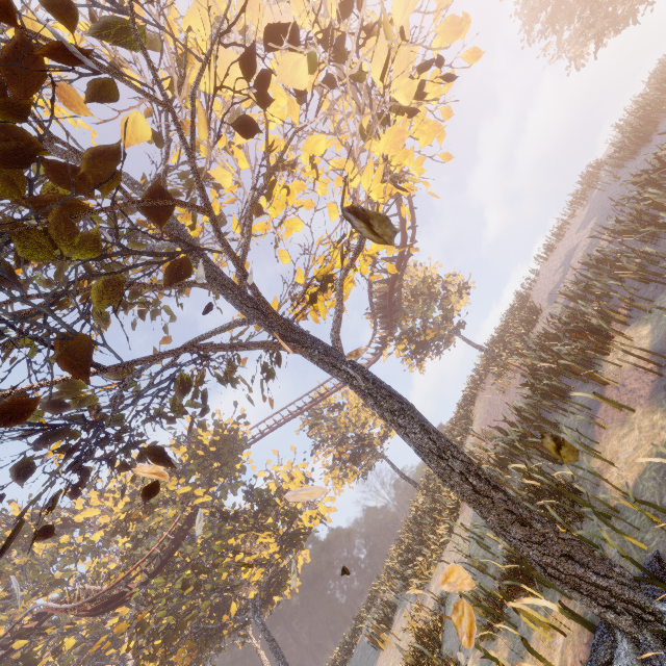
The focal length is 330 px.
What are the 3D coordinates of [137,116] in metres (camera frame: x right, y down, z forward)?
(-2.21, -2.46, 3.78)

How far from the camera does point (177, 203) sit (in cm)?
321

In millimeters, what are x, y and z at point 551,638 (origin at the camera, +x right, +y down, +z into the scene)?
(3667, 5138, 5602)

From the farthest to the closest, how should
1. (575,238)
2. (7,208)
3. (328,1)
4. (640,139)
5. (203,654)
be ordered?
(203,654)
(575,238)
(640,139)
(7,208)
(328,1)

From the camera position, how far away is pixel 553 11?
2242 cm

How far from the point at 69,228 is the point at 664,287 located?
11595 mm

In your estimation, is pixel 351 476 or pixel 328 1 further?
pixel 351 476

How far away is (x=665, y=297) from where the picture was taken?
25.8ft

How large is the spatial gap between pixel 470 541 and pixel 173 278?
14.4 m

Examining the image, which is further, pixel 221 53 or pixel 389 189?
pixel 389 189

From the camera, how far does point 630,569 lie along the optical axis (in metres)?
4.77

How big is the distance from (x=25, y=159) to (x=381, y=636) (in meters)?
23.2

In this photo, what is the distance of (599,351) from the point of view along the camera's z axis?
30.5ft

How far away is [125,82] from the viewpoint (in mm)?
2553

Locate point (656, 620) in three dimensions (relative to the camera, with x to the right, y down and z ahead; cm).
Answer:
(335, 298, 345)

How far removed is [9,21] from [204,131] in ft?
5.24

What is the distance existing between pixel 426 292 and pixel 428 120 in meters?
20.4

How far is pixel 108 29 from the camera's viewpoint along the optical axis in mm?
2758

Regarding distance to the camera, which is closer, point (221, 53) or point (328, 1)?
point (221, 53)

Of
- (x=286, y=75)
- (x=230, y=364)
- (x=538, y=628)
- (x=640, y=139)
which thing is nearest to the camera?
(x=286, y=75)

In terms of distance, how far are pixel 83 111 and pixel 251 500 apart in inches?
869

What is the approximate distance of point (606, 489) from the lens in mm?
6293

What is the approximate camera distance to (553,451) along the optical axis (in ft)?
6.14
